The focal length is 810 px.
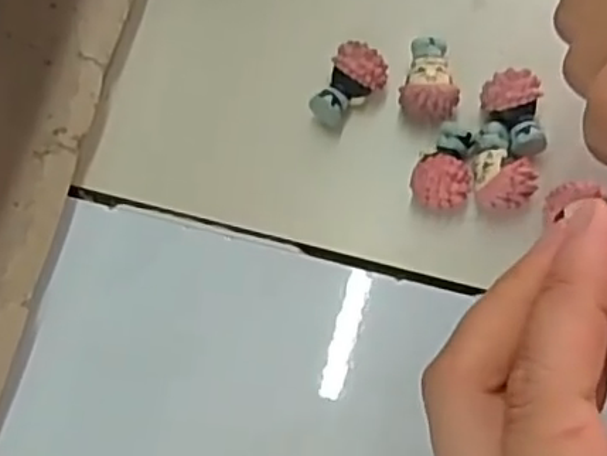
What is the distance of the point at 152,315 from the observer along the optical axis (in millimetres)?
282

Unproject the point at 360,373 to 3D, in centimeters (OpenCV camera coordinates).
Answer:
(1.9, 4.8, 26.7)

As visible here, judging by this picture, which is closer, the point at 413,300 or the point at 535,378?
the point at 535,378

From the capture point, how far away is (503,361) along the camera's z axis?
16.2cm

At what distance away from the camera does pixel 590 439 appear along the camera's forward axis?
0.466 feet

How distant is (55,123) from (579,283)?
7.70 inches

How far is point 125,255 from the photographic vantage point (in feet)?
0.944

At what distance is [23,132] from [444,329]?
0.523ft

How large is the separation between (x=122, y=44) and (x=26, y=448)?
143 millimetres

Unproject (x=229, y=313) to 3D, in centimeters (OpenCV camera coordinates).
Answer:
(-2.5, 2.9, 27.9)

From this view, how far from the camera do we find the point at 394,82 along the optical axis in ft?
0.945

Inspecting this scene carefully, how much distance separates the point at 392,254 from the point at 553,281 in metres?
0.123

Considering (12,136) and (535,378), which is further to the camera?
(12,136)

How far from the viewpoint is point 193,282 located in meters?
0.283

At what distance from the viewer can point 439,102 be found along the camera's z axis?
0.891 ft

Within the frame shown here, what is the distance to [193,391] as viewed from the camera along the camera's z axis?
272 mm

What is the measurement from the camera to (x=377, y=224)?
28.0 cm

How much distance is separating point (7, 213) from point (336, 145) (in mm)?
114

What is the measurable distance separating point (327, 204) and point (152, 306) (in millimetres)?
70

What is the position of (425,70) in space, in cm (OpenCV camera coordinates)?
(4.1, -5.3, 27.3)
